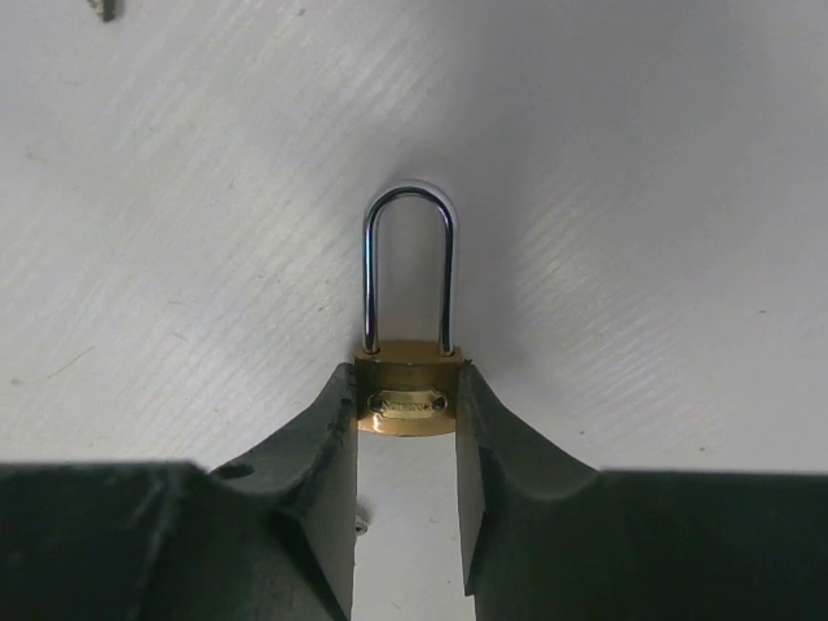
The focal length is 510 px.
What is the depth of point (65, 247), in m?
0.141
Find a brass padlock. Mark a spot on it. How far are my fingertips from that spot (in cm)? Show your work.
Where the fingertips would meet: pixel (411, 374), depth ≈ 14.9 cm
Brass padlock: pixel (406, 378), depth ≈ 14.2 cm
Forward = object depth - fingertip depth = 14.2 - 14.9 = -0.7 cm
Right of the fingertips ≈ -0.1 cm
Down from the fingertips ≈ 0.0 cm
Straight-line distance = √(forward² + right² + down²) = √((-0.7)² + (-0.1)² + 0.0²) = 0.7 cm
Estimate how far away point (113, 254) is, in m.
0.140
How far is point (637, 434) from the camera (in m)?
0.158
